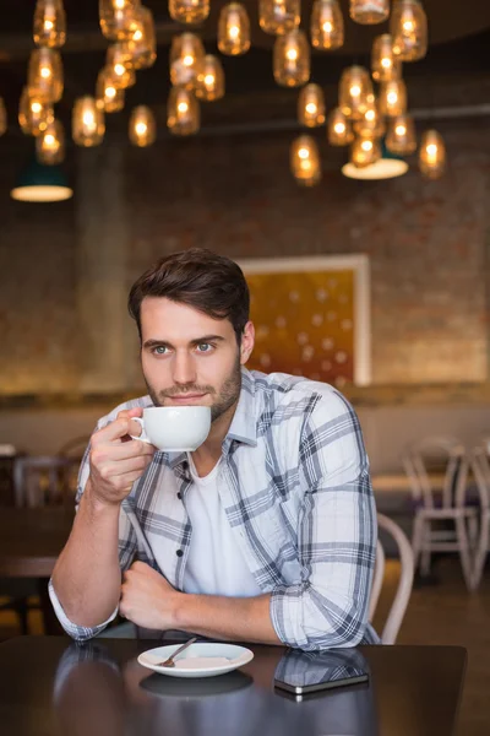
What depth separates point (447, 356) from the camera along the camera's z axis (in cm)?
818

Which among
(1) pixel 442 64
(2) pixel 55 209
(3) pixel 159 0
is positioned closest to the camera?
(3) pixel 159 0

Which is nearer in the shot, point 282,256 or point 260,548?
point 260,548

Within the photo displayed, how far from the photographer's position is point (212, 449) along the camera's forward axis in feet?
6.32

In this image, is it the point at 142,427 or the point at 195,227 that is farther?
the point at 195,227

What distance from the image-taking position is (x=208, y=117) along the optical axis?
817cm

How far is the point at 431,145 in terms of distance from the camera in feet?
17.6

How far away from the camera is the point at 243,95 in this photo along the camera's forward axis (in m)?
7.64

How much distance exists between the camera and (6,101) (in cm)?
791

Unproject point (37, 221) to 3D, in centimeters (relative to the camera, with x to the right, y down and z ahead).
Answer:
(-182, -129, 891)

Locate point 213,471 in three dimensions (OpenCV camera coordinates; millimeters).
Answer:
(-58, 194, 1900)

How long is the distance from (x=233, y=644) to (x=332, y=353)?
682cm

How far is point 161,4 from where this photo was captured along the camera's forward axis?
20.4ft

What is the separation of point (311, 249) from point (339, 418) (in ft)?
21.7

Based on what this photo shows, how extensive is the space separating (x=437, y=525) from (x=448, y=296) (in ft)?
6.42

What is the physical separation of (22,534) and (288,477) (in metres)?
1.49

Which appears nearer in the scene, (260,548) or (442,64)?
(260,548)

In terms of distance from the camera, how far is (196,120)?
4863mm

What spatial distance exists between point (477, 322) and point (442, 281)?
1.40 ft

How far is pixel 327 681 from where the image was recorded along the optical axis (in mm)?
1366

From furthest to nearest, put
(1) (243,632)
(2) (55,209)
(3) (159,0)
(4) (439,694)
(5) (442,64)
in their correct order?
(2) (55,209) → (5) (442,64) → (3) (159,0) → (1) (243,632) → (4) (439,694)

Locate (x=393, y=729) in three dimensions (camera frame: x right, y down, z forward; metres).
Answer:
(0.18, 0.43, 1.20)

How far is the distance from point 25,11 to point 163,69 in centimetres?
168
